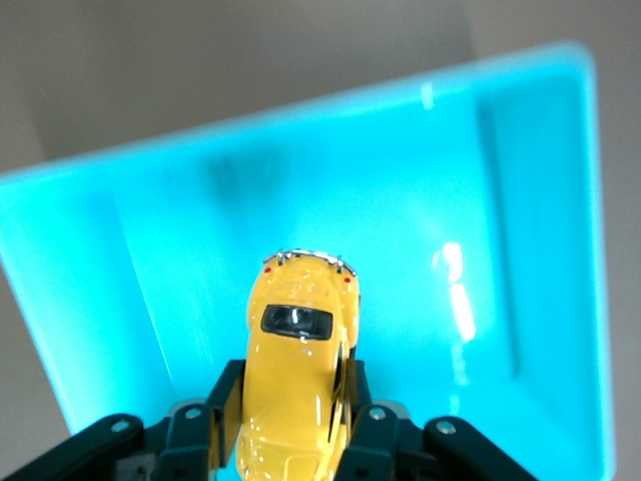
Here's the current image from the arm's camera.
The distance from the point at (x=312, y=229) to the car at pixel (x=294, y=371) is 0.164 m.
Comparing the car at pixel (x=294, y=371) and the point at (x=512, y=352), the smaller distance from the camera belongs to the car at pixel (x=294, y=371).
Of the point at (x=312, y=229) and the point at (x=282, y=274), the one sitting further away is the point at (x=312, y=229).
The camera is separated from the point at (x=495, y=256) by 0.292 m.
The camera is separated from the point at (x=36, y=59) by 0.283 m.
Looking through the camera, the point at (x=41, y=164) is about 0.301 m away.
